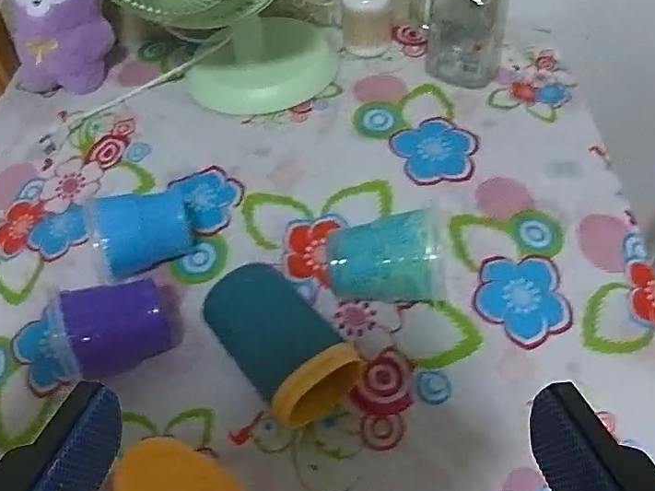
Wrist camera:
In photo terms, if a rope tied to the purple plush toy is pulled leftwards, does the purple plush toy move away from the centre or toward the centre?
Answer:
away from the centre
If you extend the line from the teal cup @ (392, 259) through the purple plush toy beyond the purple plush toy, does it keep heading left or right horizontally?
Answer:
left
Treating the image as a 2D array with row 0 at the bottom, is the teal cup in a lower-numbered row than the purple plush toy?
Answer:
yes
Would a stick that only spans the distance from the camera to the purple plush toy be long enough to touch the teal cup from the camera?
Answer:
yes
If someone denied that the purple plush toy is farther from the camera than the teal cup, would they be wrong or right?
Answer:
wrong
